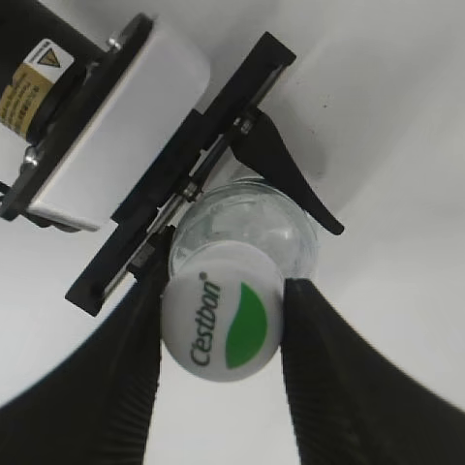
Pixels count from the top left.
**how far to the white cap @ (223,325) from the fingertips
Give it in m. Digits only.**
0.019

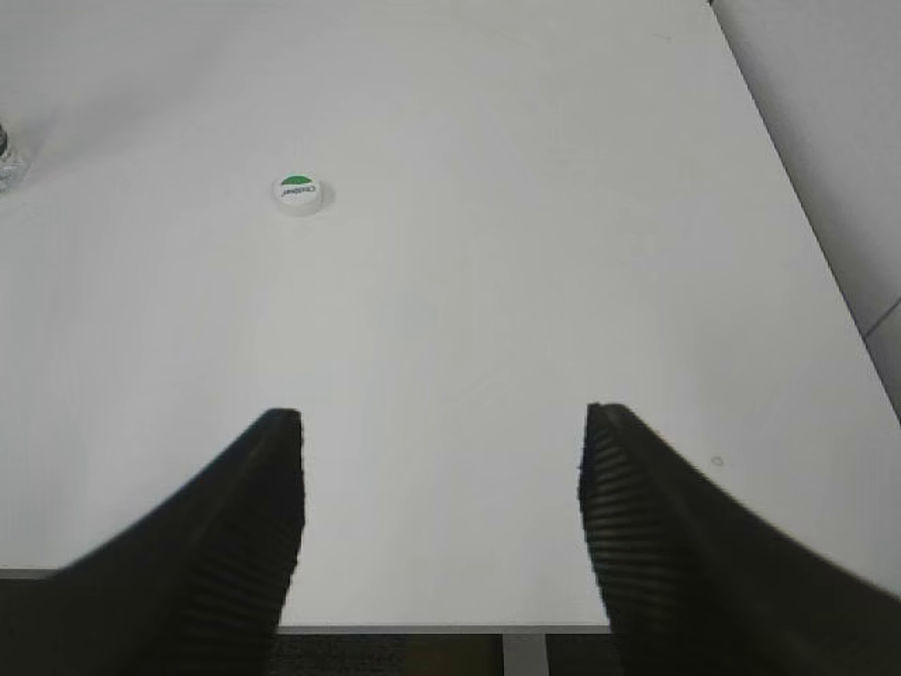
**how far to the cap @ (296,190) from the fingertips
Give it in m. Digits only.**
0.407

